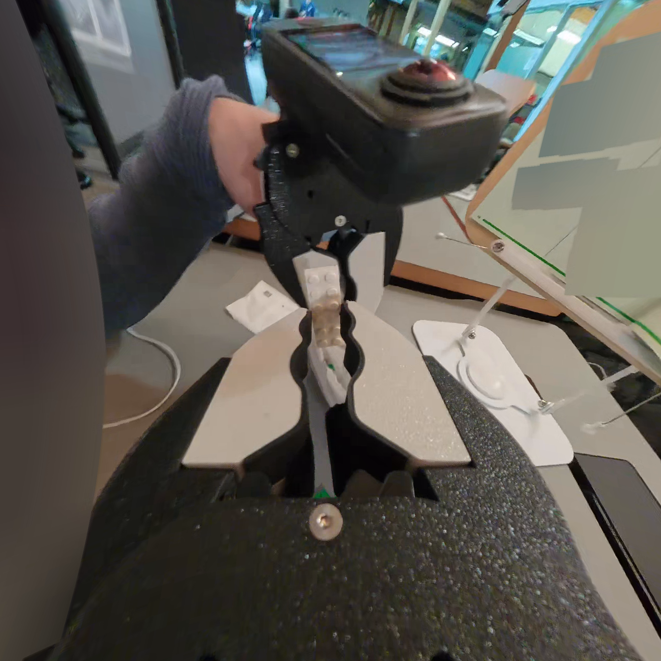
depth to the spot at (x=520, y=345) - 48.6 cm
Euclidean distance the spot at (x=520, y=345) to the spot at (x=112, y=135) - 63.1 cm
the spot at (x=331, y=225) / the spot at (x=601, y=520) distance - 43.3 cm
